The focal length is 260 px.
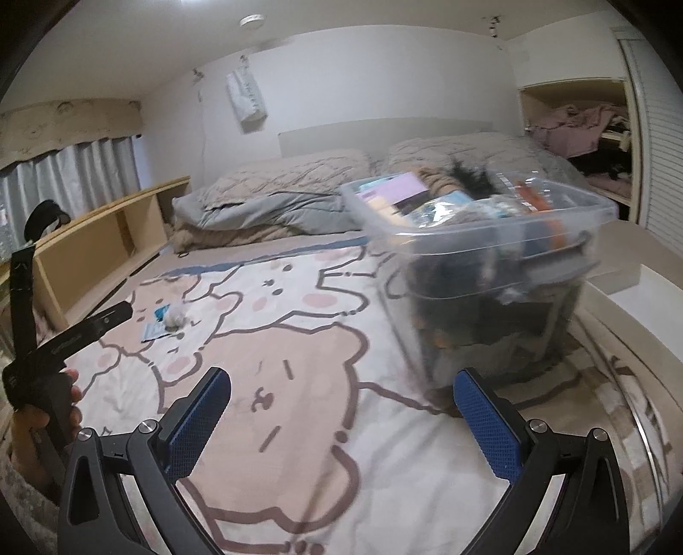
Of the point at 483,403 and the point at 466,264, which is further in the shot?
the point at 466,264

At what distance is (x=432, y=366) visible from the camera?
0.240 metres

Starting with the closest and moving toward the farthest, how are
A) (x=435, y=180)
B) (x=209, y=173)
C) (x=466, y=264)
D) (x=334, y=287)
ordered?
(x=466, y=264) < (x=435, y=180) < (x=334, y=287) < (x=209, y=173)

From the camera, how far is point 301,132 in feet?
3.675

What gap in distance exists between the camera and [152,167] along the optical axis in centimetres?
113.6

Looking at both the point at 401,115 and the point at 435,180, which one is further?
the point at 401,115

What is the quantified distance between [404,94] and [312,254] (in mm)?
1070

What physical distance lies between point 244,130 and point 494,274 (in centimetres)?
139.7

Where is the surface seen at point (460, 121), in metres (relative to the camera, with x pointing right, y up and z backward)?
(0.609, 0.910, -1.067)

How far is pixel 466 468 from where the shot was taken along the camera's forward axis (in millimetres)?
170

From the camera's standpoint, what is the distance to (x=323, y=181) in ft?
2.806

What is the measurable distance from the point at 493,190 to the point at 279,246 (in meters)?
0.649

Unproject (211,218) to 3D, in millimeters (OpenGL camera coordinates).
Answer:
(-492, 280, -860)

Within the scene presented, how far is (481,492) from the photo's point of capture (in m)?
0.144

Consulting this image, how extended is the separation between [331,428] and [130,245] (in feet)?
4.551

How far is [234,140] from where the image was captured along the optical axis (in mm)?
1120

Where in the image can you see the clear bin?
[483, 265]

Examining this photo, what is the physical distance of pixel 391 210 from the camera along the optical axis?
27.7 centimetres
